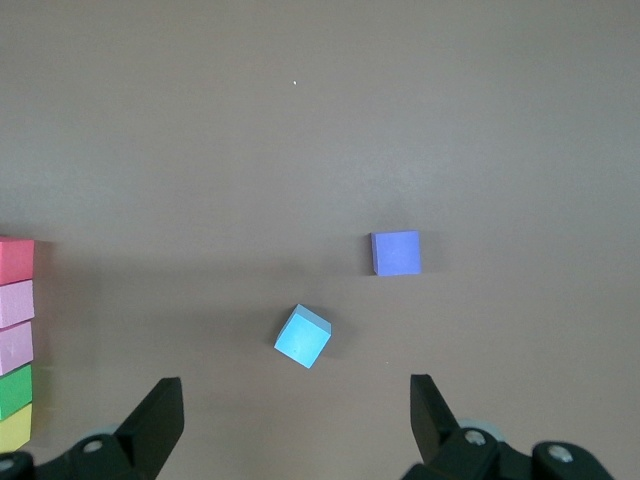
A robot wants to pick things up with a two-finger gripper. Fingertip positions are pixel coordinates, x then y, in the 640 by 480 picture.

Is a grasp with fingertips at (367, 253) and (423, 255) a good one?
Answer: Yes

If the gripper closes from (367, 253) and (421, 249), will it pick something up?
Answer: Yes

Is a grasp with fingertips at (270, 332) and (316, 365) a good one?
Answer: Yes

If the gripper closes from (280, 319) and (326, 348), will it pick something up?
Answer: Yes

